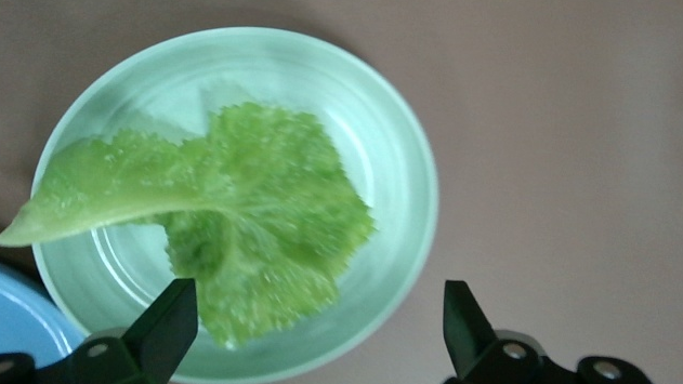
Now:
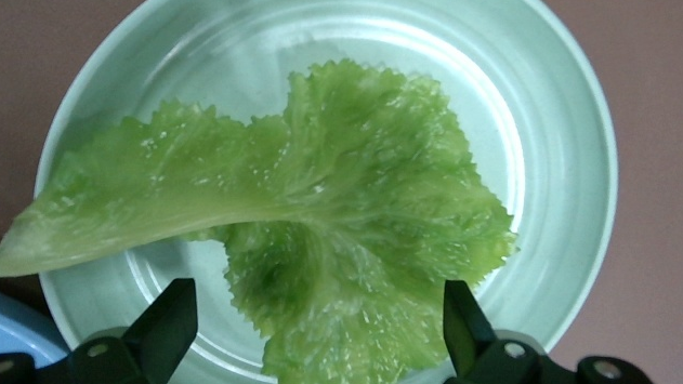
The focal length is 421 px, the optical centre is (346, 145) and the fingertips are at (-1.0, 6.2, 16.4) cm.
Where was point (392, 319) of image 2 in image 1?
[285, 279]
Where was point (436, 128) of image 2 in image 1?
[316, 146]
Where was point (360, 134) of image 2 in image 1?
[260, 151]
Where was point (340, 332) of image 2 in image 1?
[247, 288]
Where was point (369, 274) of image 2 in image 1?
[267, 247]
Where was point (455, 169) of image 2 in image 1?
[329, 174]
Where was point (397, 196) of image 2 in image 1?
[287, 193]
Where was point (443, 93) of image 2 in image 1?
[320, 122]
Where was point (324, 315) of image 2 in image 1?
[232, 274]
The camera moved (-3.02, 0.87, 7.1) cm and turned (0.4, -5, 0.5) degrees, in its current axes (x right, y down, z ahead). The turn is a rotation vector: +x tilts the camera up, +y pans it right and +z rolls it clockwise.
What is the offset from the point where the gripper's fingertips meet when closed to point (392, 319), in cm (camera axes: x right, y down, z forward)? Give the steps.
Same point in image 1: (285, 279)
Lens distortion: small
Without the rotation = (285, 279) rotated by (-0.4, 5, -0.5) degrees = (323, 281)
Shift in x = 323 - 392 = -69 px
Pixels from centre = 323 - 346 = -23 px
Depth = (focal length * move right - pixels from centre * move ahead) / shift = (421 * (-3.02) - (-23) * 7.1) / (-69) = (-1271.42 - (-163.3)) / (-69) = -1108.12 / (-69) = 16.1 cm
Right of the camera = (x - centre x) * depth / focal length = (392 - 346) * 16.1 / 421 = 1.8 cm
Down from the camera = (y - centre y) * depth / focal length = (319 - 145) * 16.1 / 421 = 6.7 cm
Offset = (right, down, depth) - fingertips = (1.8, 6.7, 16.1) - (-1.0, 6.2, 16.4) = (2.8, 0.5, -0.3) cm
Would closing now pinch that exact spot? maybe
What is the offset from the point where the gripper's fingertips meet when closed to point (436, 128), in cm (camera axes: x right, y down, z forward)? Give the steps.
Same point in image 1: (316, 146)
Lens distortion: small
Without the rotation = (316, 146) rotated by (-0.4, 5, -0.5) degrees = (353, 149)
Shift in x = 353 - 436 = -83 px
Pixels from centre = 353 - 346 = 7 px
Depth = (focal length * move right - pixels from centre * move ahead) / shift = (421 * (-3.02) - 7 * 7.1) / (-83) = (-1271.42 - 49.7) / (-83) = -1321.12 / (-83) = 15.9 cm
Right of the camera = (x - centre x) * depth / focal length = (436 - 346) * 15.9 / 421 = 3.4 cm
Down from the camera = (y - centre y) * depth / focal length = (128 - 145) * 15.9 / 421 = -0.6 cm
Offset = (right, down, depth) - fingertips = (3.4, -0.6, 15.9) - (-1.0, 6.2, 16.4) = (4.4, -6.8, -0.5) cm
Would closing now pinch that exact spot? no
